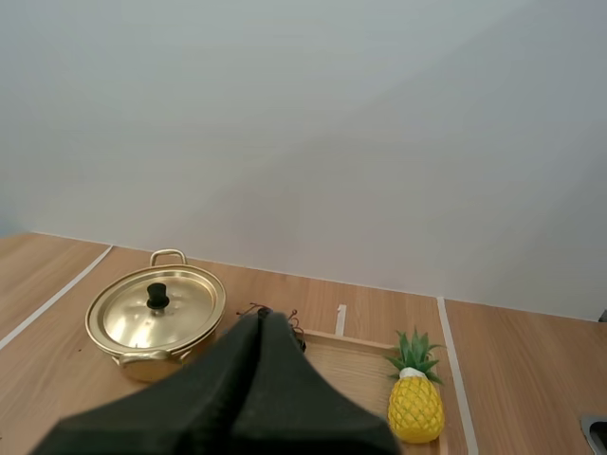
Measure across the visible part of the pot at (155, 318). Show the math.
Real size ≈ 16.5 cm
Edges: (110, 355), (210, 274)
Size in pixels = sqrt((210 - 110)^2 + (355 - 274)^2) = 129 px
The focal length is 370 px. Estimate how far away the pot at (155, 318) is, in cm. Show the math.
Depth = focal length * real size / size in pixels = 370 * 16.5 / 129 = 47.3 cm
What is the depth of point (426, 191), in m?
0.545
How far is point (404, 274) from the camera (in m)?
0.625
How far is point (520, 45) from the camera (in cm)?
43.1
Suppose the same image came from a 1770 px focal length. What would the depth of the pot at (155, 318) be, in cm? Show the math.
Depth = focal length * real size / size in pixels = 1770 * 16.5 / 129 = 226.4 cm
